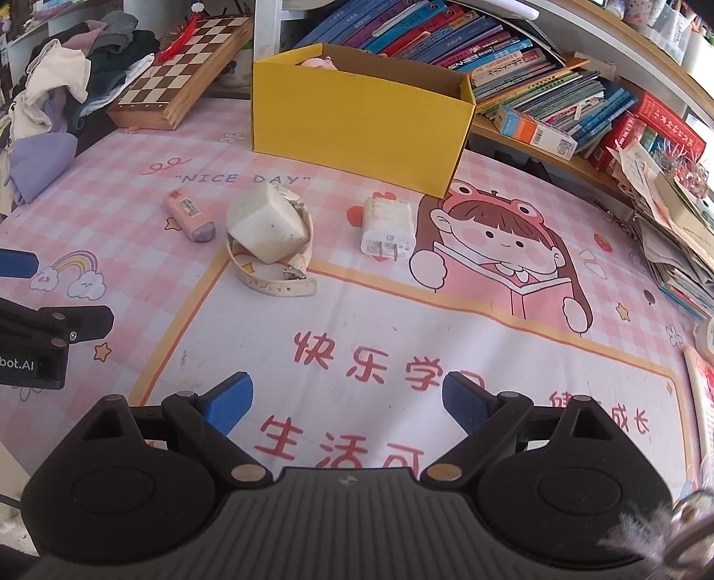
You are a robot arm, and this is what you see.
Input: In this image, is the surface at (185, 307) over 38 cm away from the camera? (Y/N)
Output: N.
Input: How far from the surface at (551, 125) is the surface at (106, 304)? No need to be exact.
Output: 68 cm.
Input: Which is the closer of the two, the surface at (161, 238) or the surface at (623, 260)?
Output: The surface at (161, 238).
